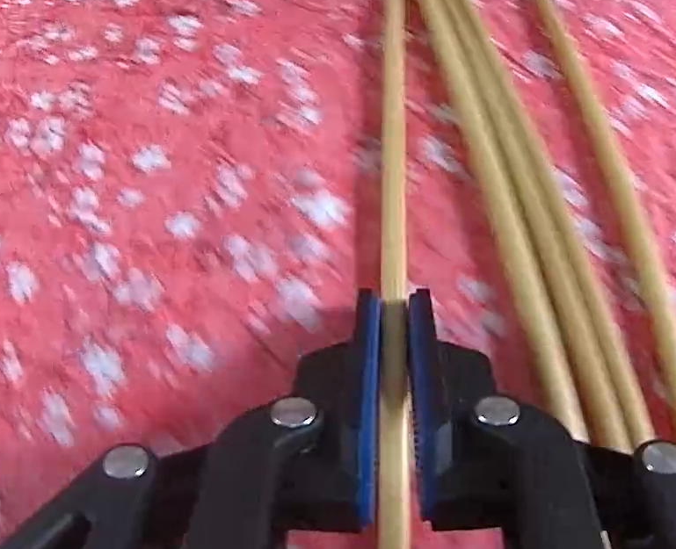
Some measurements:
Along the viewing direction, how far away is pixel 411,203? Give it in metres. roughly 0.15m
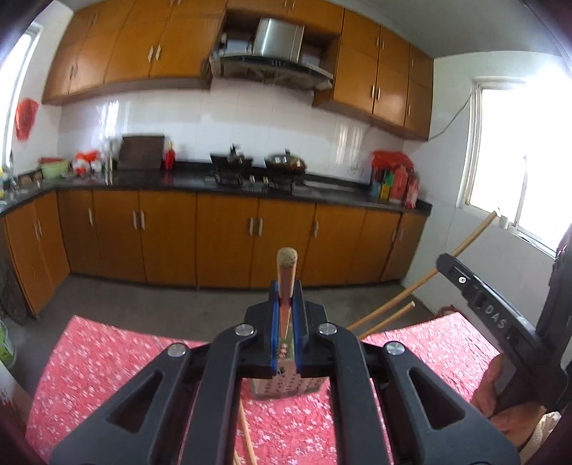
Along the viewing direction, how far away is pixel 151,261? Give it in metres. roughly 1.27m
